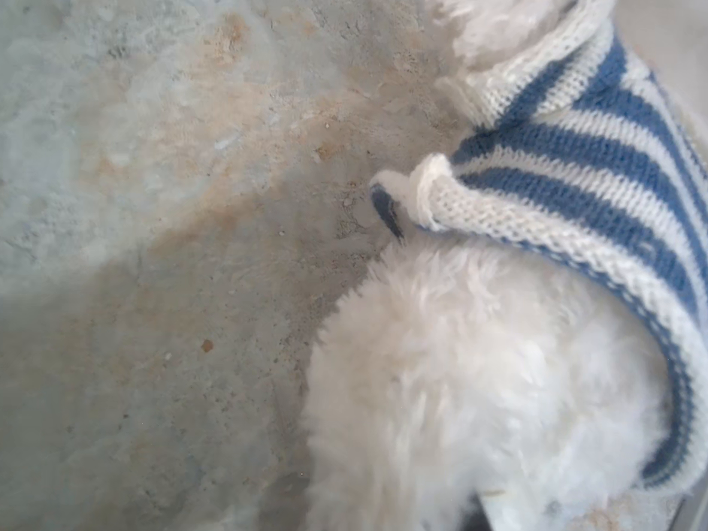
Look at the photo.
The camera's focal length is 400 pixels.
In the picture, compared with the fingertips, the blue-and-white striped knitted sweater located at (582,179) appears higher.
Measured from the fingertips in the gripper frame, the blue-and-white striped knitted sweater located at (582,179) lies 4cm right, 5cm up and 2cm forward.
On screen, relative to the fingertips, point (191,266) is higher.
